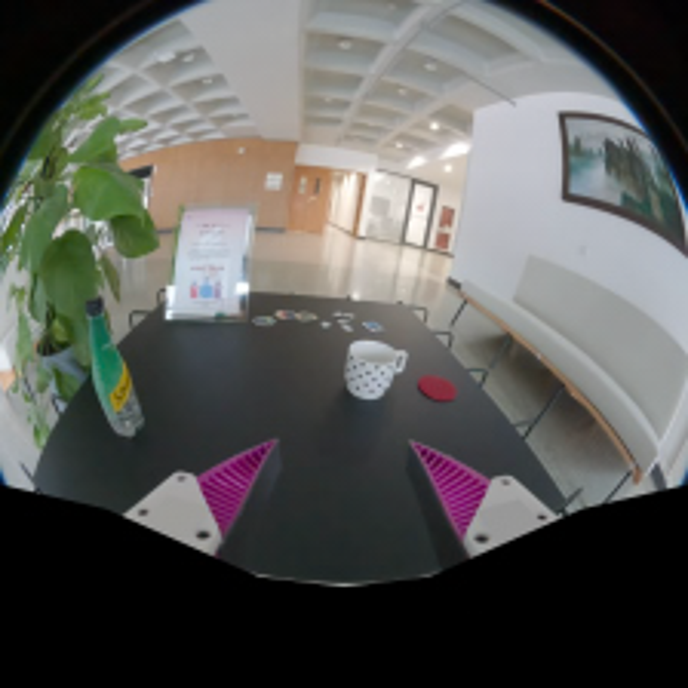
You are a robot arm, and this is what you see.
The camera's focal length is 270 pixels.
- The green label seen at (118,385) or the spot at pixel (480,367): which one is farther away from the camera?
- The spot at pixel (480,367)
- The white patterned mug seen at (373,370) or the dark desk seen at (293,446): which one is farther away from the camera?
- The white patterned mug
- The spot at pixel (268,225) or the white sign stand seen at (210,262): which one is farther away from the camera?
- The spot at pixel (268,225)
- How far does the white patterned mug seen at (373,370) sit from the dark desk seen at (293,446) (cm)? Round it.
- 18 cm
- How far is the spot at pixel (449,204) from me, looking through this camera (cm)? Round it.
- 743 cm
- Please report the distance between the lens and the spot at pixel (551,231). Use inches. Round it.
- 68 in
